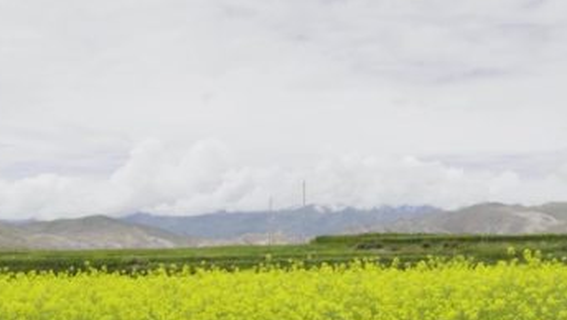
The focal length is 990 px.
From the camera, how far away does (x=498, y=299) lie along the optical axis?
10.5m

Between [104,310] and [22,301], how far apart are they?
163 centimetres

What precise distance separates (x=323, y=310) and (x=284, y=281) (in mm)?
3087

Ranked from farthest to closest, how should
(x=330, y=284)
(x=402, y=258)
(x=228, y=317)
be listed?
1. (x=402, y=258)
2. (x=330, y=284)
3. (x=228, y=317)

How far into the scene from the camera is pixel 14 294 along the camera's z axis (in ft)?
39.2

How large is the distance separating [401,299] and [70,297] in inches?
153

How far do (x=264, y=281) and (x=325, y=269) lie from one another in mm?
1447

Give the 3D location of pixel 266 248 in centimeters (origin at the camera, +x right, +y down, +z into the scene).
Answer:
(-90, 460, 5163)

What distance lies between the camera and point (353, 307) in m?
10.1

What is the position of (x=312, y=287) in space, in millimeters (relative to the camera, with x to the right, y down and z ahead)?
(344, 1522, 11779)

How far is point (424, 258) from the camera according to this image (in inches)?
1379

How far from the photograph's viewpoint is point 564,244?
138 ft

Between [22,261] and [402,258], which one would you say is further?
[22,261]

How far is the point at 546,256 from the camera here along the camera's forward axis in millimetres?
30643

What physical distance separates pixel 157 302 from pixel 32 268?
29320 millimetres

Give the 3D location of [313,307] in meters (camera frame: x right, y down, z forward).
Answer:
(0.32, 1.53, 10.22)

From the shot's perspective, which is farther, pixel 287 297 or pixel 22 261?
pixel 22 261

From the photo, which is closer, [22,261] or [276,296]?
[276,296]

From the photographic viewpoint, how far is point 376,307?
401 inches

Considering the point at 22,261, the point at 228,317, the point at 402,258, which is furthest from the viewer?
the point at 22,261

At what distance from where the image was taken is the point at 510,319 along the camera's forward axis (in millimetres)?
9773

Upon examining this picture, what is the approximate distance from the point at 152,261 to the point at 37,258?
7.06 meters

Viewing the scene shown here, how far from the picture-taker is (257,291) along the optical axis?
38.4ft
